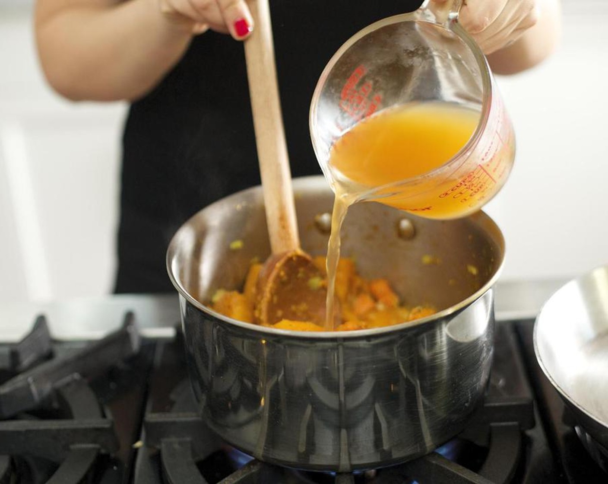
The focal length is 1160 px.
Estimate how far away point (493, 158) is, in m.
0.755
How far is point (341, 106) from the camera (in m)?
0.840
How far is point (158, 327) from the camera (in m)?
0.939
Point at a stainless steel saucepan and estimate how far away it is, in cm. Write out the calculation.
Location: (342, 366)
Edge pixels: (184, 335), (490, 337)
Size in pixels = √((490 - 184)² + (337 - 335)²) = 306 px
True size ≈ 19.4 cm
Distance from the camera = focal length × true size / size in pixels = 1160 × 19.4 / 306 = 73.5 cm
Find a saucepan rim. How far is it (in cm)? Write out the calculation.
Location: (336, 333)
Edge pixels: (173, 285), (492, 285)
Size in pixels = 492 - 173 = 319 px
True size ≈ 19.4 cm
Distance from the camera = focal length × true size / size in pixels = 1160 × 19.4 / 319 = 70.5 cm
